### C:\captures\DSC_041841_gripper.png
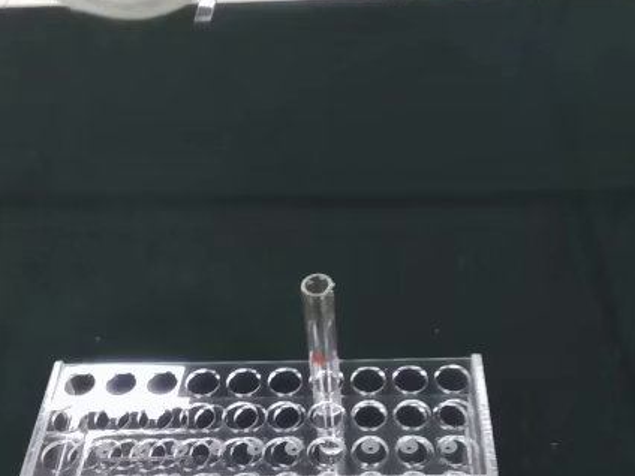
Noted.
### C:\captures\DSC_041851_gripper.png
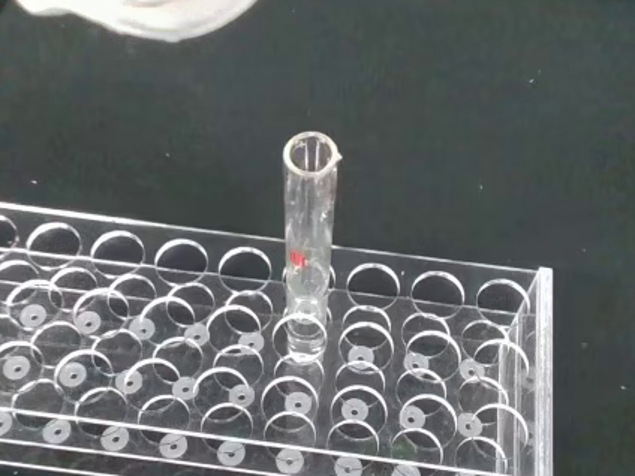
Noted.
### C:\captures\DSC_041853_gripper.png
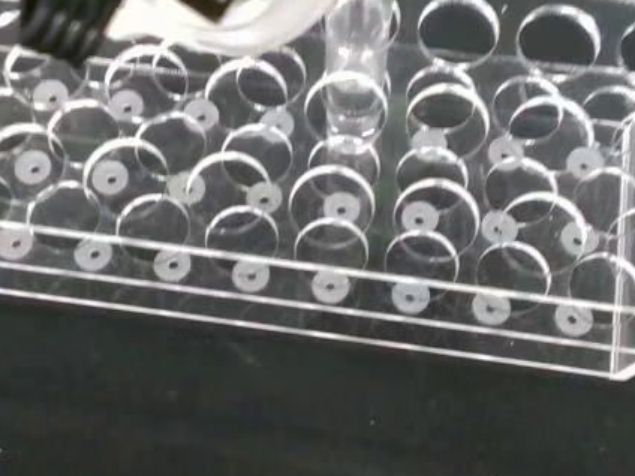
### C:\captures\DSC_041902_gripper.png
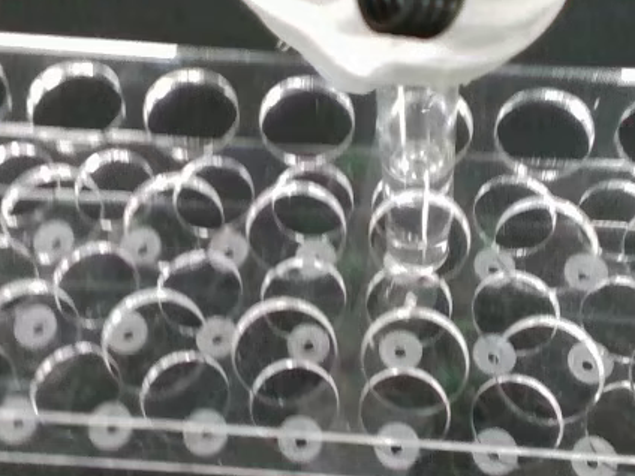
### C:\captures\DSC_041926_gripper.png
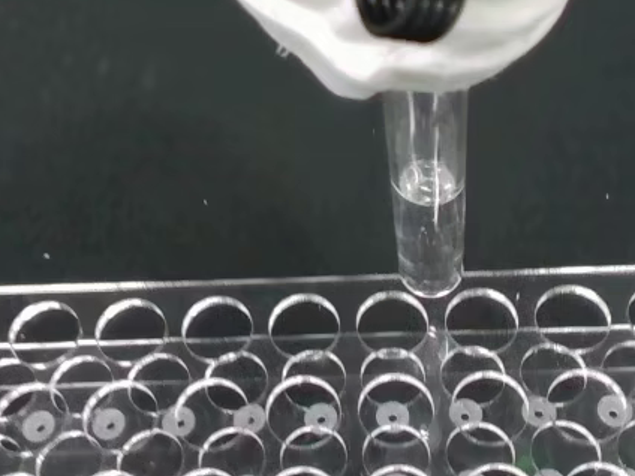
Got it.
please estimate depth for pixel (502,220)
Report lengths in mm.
347

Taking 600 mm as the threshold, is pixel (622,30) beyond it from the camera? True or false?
false

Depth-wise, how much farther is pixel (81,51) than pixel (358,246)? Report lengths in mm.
62

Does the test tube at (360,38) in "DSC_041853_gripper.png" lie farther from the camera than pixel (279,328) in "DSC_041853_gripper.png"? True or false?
false

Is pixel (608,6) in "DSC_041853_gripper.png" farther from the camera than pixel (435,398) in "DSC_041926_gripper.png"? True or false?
false

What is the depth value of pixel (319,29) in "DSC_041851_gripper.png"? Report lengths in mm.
497

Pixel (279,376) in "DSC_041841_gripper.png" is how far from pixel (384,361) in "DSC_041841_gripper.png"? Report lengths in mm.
69

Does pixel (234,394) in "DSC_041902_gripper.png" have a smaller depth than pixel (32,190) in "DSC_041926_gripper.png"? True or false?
true

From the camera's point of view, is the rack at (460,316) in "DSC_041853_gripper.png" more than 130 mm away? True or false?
true

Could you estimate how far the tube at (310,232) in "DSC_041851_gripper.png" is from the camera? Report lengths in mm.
291

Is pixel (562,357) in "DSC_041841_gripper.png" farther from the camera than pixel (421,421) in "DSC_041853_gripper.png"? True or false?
true

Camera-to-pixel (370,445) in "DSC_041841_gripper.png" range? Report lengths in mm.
533

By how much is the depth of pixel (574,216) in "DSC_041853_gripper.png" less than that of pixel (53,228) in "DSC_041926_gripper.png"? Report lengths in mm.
74

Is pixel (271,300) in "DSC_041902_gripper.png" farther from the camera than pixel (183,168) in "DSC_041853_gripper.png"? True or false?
false

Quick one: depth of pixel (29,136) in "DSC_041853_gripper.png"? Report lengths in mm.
289

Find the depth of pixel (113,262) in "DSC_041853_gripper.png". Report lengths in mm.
276

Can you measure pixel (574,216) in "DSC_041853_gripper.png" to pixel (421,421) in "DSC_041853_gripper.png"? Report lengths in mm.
79

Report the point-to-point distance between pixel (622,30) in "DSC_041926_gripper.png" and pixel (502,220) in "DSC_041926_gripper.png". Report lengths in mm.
112

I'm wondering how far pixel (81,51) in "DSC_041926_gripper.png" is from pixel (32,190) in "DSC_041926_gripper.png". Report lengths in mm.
75

